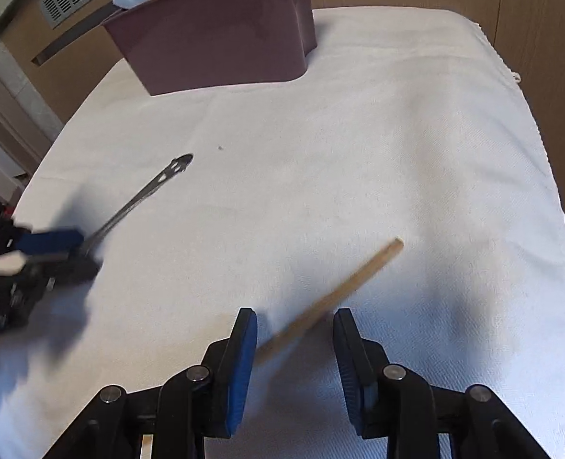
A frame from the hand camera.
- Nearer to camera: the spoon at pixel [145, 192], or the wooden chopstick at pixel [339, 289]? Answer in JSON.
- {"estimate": "wooden chopstick"}
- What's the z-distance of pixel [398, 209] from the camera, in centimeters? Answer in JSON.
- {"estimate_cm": 13.9}
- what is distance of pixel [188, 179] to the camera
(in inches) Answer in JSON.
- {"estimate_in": 7.3}
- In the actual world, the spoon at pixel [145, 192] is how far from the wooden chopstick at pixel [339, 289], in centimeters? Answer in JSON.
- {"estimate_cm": 14.8}
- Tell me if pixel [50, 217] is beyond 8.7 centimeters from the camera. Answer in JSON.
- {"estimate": true}
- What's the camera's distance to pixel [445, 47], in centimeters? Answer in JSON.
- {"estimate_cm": 20.0}
